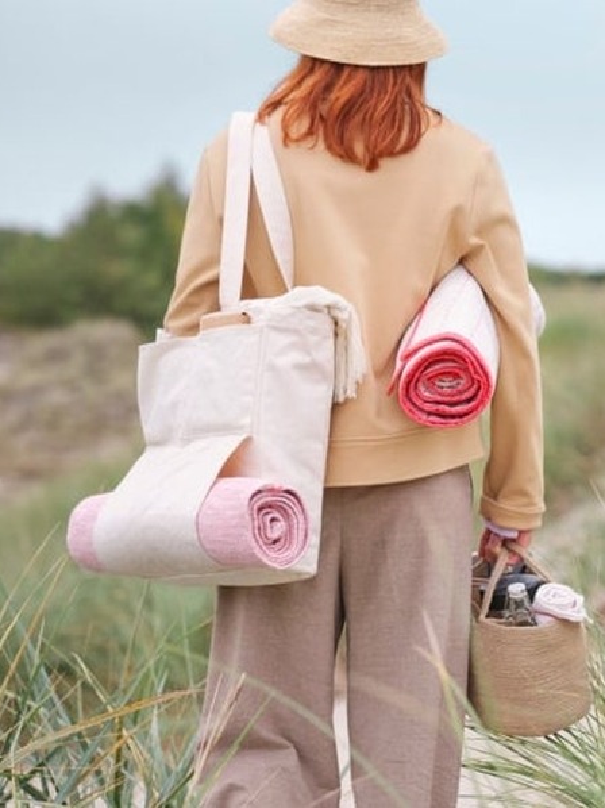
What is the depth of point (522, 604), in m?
3.432
